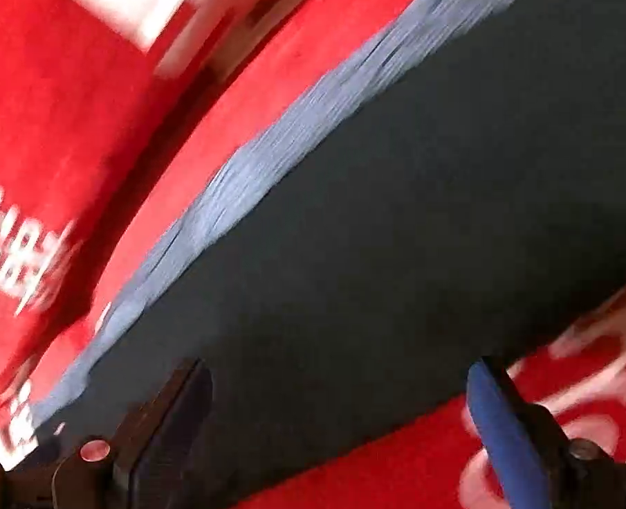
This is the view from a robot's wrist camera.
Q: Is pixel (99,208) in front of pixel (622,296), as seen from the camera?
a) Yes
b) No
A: b
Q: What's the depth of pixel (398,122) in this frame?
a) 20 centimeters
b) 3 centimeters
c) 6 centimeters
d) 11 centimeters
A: a
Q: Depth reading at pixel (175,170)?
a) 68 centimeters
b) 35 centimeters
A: b
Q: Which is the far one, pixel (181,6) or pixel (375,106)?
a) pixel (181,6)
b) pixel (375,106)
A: a
